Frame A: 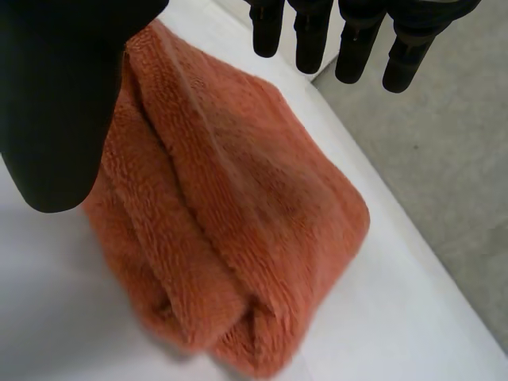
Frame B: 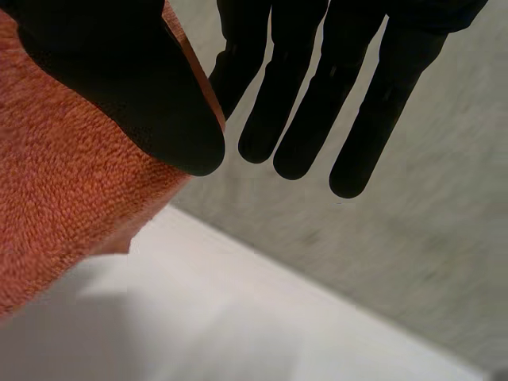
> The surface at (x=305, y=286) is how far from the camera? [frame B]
54.6 cm
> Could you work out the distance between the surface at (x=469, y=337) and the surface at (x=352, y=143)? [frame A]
44.5 cm
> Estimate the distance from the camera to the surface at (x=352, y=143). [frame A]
74.3 cm
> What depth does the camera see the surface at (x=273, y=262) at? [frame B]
58.4 cm
